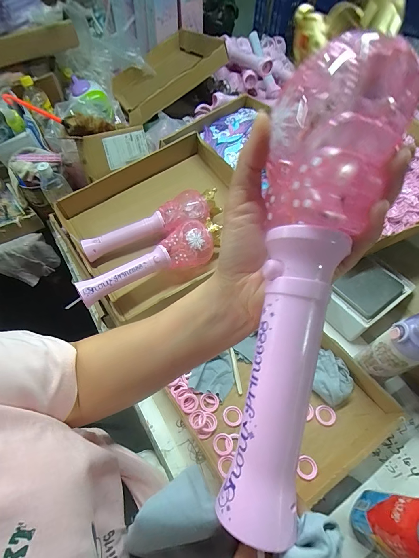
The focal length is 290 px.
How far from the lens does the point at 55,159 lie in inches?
31.75

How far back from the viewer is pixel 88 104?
82.9 cm

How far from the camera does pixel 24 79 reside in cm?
83.2

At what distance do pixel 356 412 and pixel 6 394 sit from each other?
1.973 ft

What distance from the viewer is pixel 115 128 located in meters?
0.810

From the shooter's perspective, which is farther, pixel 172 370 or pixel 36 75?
pixel 36 75

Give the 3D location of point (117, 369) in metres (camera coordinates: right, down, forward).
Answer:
(-0.087, 0.085, 0.254)

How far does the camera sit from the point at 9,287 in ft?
2.786

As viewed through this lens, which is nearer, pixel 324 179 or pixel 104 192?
pixel 324 179

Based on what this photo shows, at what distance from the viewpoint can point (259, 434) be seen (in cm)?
16.3

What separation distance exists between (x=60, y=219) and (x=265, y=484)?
72.7cm

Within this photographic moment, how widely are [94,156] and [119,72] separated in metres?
0.696

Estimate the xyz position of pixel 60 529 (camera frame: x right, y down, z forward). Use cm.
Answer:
(-9.3, 15.7, 15.6)

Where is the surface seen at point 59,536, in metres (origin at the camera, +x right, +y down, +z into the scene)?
(-0.093, 0.159, 0.154)

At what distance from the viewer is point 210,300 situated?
219 mm

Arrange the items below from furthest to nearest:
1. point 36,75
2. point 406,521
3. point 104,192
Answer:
1. point 36,75
2. point 104,192
3. point 406,521

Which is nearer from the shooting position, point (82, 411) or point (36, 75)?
point (82, 411)

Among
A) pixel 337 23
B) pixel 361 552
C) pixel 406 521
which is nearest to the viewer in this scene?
pixel 337 23

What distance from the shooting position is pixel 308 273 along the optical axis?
6.79 inches

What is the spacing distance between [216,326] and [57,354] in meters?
0.154

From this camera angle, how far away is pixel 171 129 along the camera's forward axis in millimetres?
958

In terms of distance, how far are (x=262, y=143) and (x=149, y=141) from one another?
2.819ft

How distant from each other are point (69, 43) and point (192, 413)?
103.1 centimetres
